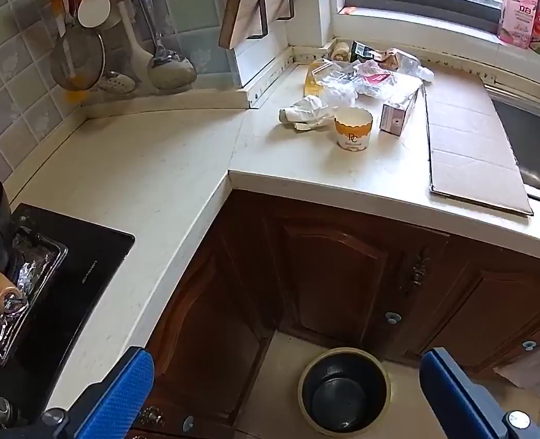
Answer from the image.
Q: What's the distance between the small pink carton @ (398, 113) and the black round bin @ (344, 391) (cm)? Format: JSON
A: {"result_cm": 82.5}
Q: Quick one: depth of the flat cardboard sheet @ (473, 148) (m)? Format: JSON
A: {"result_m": 0.438}
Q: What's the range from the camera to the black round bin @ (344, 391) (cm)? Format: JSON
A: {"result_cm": 88.2}
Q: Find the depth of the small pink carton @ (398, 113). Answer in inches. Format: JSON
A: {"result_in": 18.0}
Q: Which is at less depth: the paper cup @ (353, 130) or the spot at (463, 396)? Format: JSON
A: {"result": "spot at (463, 396)"}
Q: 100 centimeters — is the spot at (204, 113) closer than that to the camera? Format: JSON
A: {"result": true}
